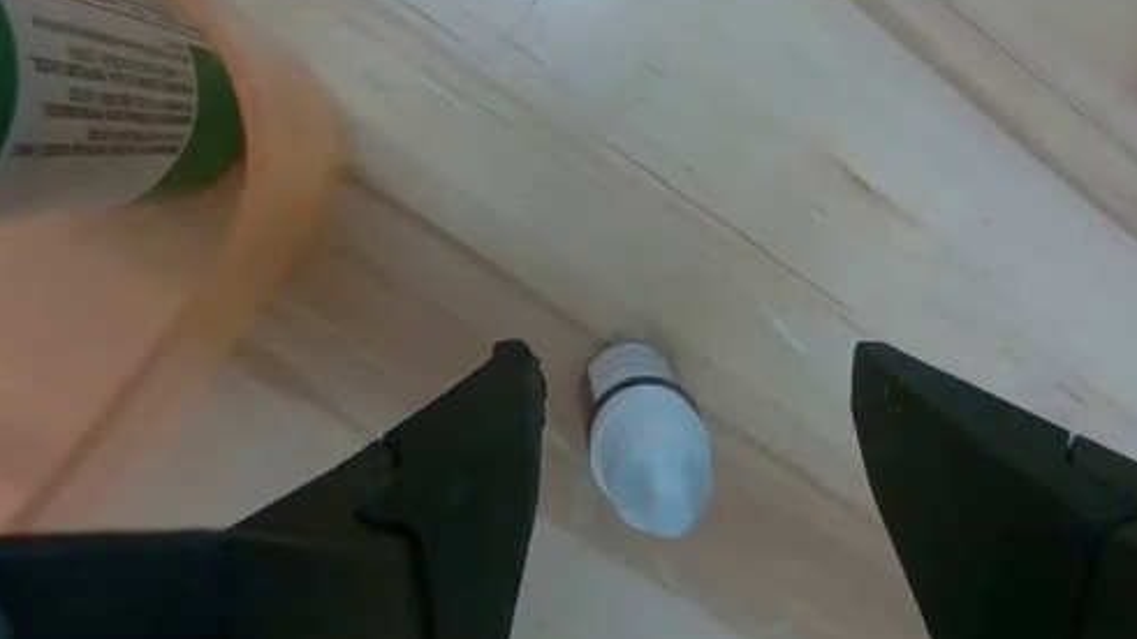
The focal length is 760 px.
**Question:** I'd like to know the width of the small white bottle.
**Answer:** 0.018 meters

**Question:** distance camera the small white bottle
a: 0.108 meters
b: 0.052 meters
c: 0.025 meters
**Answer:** a

